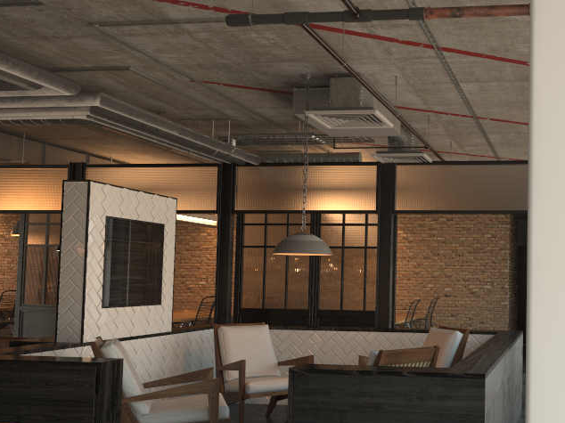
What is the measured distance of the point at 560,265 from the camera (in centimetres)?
77

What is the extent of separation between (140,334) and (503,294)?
748 centimetres

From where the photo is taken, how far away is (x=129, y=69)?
266 inches

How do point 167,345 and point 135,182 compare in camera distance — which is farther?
point 135,182

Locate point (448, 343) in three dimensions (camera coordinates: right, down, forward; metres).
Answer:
(1.50, 1.20, 6.60)

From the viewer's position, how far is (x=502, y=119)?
7.76 m

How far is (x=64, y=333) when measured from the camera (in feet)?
21.0

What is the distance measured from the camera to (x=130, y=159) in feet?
39.7

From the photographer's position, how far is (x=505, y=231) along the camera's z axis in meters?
12.7

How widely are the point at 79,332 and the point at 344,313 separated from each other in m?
4.16

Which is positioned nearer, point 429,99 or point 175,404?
point 175,404

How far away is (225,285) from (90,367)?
14.4 ft

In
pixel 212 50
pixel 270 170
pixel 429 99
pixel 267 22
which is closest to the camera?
pixel 267 22

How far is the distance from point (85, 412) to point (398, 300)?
354 inches

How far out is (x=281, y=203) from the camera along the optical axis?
29.9ft

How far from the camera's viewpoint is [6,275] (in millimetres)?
16248

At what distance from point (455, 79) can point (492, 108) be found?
112 centimetres

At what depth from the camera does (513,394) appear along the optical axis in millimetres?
6179

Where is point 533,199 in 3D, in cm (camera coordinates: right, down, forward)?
(28, -1, 79)

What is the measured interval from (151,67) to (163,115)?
1960mm

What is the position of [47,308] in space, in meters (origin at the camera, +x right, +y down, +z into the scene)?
(-3.13, 1.36, 11.35)

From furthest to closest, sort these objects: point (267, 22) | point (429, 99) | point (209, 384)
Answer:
point (429, 99)
point (209, 384)
point (267, 22)

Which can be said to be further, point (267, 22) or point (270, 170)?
point (270, 170)
